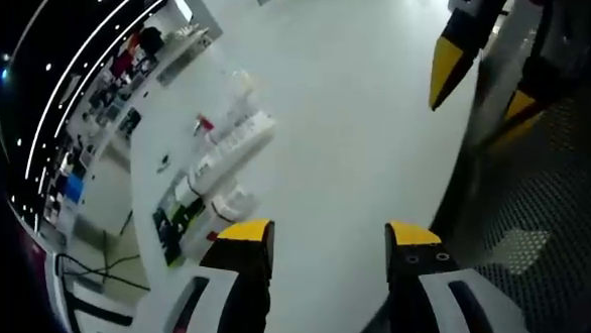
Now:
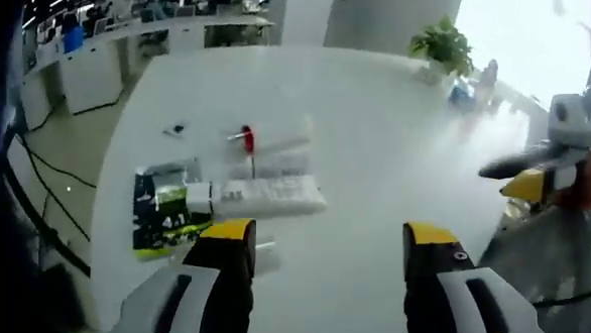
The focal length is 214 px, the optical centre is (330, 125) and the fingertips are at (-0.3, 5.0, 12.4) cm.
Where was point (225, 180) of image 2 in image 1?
[196, 163]
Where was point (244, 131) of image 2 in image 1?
[199, 119]
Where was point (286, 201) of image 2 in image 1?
[242, 144]
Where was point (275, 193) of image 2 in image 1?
[231, 144]
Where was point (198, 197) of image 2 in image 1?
[182, 191]
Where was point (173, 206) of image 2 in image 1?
[178, 212]
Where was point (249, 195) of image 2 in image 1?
[213, 161]
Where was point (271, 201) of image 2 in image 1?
[230, 153]
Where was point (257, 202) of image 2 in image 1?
[222, 162]
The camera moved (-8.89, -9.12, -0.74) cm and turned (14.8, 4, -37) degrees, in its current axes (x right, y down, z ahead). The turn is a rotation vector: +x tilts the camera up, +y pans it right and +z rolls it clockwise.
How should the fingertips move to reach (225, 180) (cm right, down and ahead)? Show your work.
Same point in image 1: (196, 163)
Lens distortion: too large to triangulate
Depth by eye ≈ 28.2 cm
Right of the camera ≈ -15.6 cm
Down from the camera ≈ 8.0 cm
From the fingertips = (right, down, depth) − fingertips = (-15.6, 8.0, 28.2) − (-0.3, 5.0, 12.4) = (-15.3, 3.0, 15.8) cm
Would the fingertips close on that exact spot? no
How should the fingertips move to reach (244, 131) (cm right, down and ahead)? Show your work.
Same point in image 1: (199, 119)
Lens distortion: too large to triangulate
Depth by eye ≈ 33.8 cm
Right of the camera ≈ -14.5 cm
Down from the camera ≈ 1.0 cm
From the fingertips = (right, down, depth) − fingertips = (-14.5, 1.0, 33.8) − (-0.3, 5.0, 12.4) = (-14.2, -4.0, 21.4) cm
Would the fingertips close on that exact spot? no
